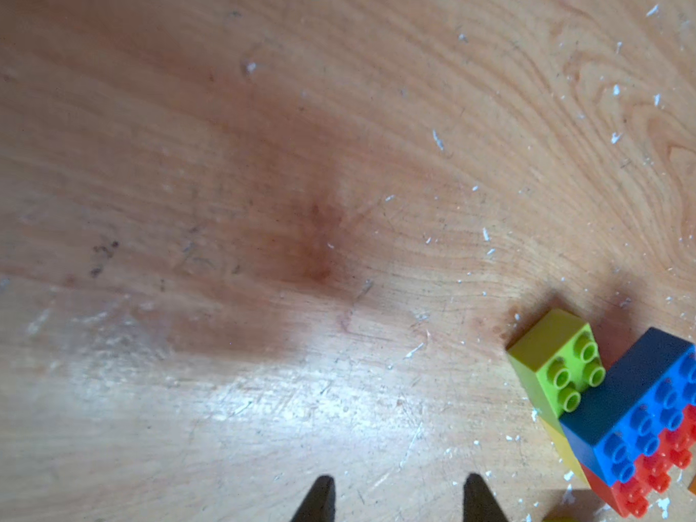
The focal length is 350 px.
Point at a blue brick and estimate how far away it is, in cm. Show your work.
Location: (634, 406)
Edges: (606, 375), (664, 429)
Size in pixels = sqrt((664 - 606)^2 + (429 - 375)^2) = 79 px
True size: about 3.5 cm
Depth = focal length * true size / size in pixels = 350 * 3.5 / 79 = 15.5 cm
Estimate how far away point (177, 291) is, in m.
0.103
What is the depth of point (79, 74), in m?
0.082
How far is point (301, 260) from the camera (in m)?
0.115
